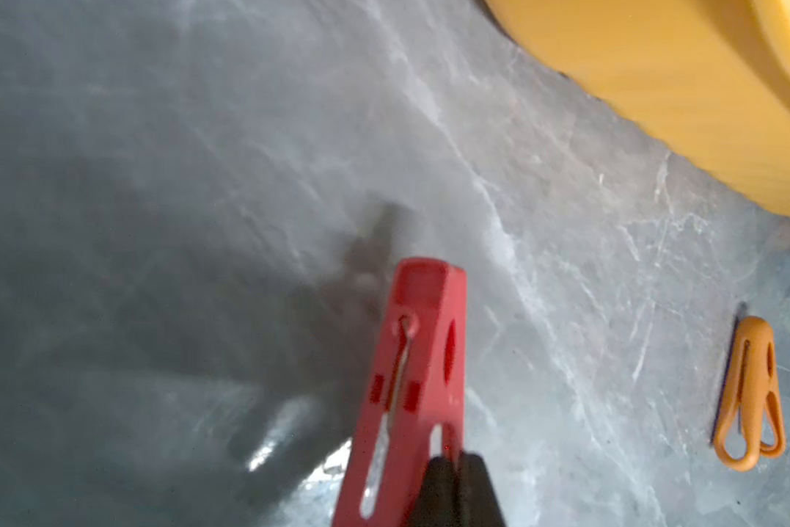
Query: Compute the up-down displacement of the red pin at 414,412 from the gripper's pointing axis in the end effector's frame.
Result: Up by 2.1 centimetres
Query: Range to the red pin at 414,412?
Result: ~8.2 centimetres
